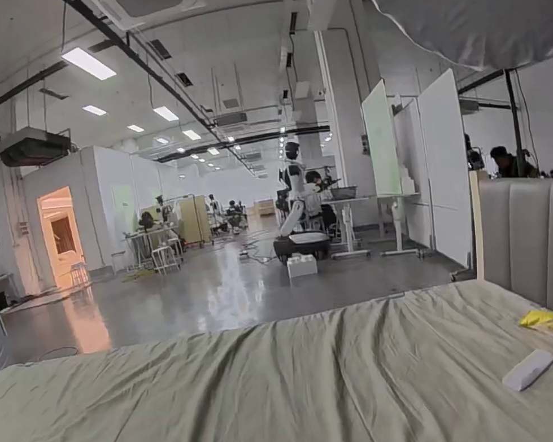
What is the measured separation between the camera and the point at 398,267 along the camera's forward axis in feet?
10.348

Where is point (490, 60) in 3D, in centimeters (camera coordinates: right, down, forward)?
(73.2, -63.5, 91.8)

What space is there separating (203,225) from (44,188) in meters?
3.984

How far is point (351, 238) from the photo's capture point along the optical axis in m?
3.979

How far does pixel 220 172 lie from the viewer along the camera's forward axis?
7.416 meters

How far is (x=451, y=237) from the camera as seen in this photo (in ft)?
9.209

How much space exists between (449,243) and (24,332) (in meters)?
5.520

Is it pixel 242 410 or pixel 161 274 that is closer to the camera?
pixel 242 410

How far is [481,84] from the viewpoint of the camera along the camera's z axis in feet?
23.850

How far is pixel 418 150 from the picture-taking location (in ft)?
11.093

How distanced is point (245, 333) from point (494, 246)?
0.833 meters

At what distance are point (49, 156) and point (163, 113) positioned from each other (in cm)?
275.8

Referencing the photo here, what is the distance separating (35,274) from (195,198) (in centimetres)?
418.0

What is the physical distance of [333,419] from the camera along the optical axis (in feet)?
1.467

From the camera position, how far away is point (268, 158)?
24.038ft

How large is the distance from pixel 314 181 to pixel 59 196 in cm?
596.1

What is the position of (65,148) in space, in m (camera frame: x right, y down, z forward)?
(-4.780, -1.946, 6.411)

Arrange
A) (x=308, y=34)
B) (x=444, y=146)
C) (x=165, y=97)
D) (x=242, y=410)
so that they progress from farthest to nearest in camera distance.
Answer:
(x=165, y=97), (x=308, y=34), (x=444, y=146), (x=242, y=410)

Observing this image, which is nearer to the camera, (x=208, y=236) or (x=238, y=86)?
(x=208, y=236)

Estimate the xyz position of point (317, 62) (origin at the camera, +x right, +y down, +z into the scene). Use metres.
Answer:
(0.831, -3.534, 6.643)

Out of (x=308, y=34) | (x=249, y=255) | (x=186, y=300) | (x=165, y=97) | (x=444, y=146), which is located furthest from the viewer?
(x=165, y=97)

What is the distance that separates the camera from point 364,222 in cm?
541.8

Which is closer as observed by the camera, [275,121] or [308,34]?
[308,34]
